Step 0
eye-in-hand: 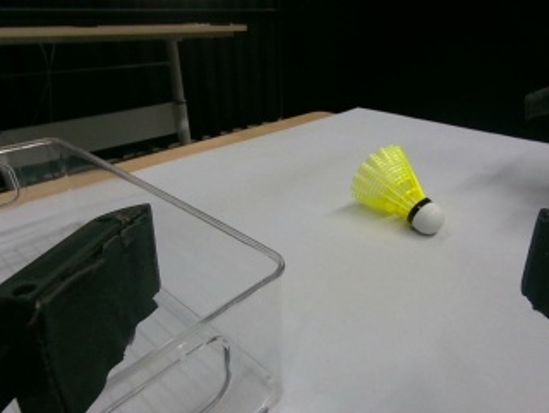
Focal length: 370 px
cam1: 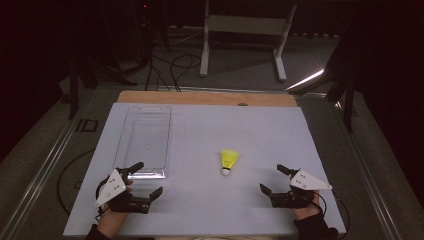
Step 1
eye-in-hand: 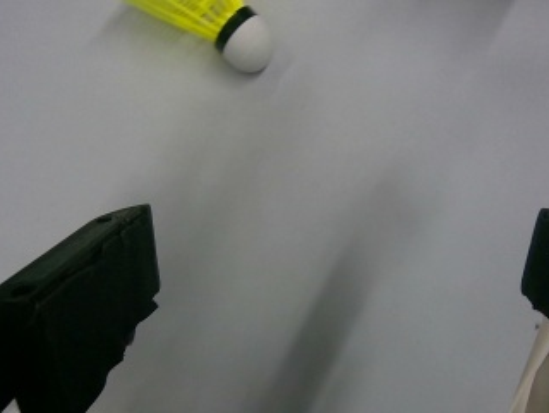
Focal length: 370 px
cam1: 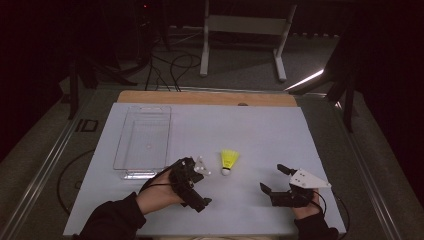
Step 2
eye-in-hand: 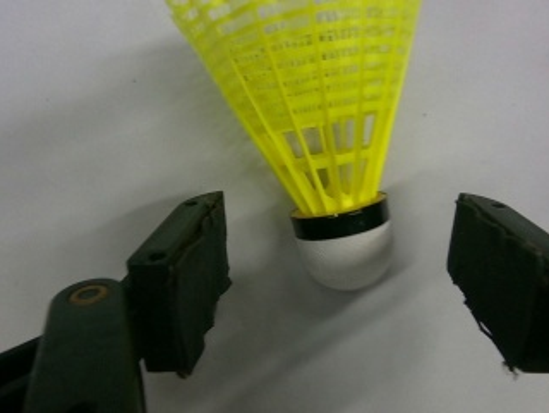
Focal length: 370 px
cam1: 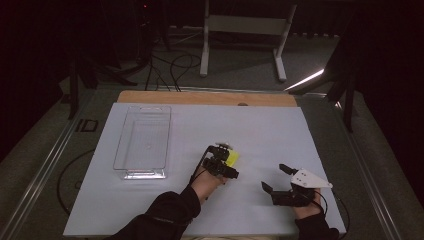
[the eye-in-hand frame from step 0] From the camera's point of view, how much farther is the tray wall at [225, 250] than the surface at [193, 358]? 5.2 centimeters.
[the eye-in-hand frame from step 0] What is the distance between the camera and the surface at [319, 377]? 19.2 centimeters.
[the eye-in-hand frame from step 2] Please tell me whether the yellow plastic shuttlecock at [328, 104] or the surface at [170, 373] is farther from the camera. The surface at [170, 373].
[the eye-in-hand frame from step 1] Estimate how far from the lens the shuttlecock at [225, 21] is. 17.8 centimeters.
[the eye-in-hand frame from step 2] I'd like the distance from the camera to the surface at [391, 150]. 12.3 centimeters.
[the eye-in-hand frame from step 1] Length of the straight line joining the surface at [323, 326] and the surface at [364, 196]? 6.6 centimeters.
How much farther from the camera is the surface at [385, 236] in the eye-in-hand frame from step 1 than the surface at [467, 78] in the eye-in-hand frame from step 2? 5.1 centimeters.
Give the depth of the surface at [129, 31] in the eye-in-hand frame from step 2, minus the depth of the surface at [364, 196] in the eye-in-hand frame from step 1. -6.6 centimeters.
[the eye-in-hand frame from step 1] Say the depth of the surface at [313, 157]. 19.1 centimeters.
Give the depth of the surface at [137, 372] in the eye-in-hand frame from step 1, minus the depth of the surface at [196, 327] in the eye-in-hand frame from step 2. 10.0 centimeters.
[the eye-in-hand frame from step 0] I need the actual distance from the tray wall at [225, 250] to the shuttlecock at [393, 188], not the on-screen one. 19.4 centimeters.
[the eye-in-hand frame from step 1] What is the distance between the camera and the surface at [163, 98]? 20.2 centimeters.
